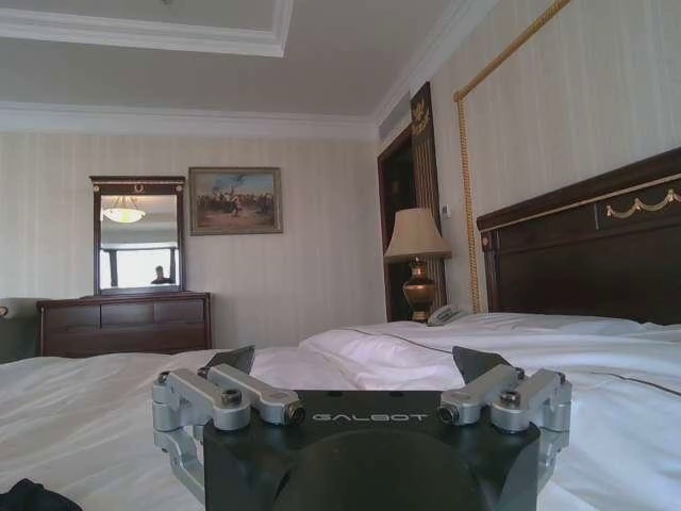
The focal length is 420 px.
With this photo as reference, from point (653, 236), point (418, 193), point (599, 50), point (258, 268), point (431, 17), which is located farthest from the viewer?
point (258, 268)

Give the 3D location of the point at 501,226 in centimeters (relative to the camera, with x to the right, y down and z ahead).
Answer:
(80.6, -15.8, 202.7)

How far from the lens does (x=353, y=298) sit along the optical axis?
3.763 metres

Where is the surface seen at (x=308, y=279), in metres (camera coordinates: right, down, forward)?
(-0.248, 0.184, 3.688)

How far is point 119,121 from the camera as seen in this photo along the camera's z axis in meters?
3.437

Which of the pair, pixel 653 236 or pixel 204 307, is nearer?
pixel 653 236

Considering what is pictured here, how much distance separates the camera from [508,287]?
6.650ft

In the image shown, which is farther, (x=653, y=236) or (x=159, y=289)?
(x=159, y=289)

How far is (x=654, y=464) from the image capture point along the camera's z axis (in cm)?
33.8

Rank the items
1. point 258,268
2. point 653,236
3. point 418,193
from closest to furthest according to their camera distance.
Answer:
point 653,236 < point 418,193 < point 258,268

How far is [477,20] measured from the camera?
2266 millimetres

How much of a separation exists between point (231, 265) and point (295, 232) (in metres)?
0.622

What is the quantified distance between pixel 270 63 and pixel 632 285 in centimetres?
257.7

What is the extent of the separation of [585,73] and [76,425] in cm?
192.7

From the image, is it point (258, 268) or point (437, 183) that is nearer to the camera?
point (437, 183)

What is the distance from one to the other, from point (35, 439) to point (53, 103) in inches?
137.81

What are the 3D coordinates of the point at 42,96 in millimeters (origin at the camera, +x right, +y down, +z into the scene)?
(-2236, -1234, 3136)

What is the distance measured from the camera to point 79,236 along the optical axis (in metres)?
3.287

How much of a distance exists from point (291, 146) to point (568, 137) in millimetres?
2538

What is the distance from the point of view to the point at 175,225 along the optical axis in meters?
3.440

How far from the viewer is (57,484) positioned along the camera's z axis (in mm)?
479

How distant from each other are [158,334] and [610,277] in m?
2.717

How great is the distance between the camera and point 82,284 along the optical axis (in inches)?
128.38
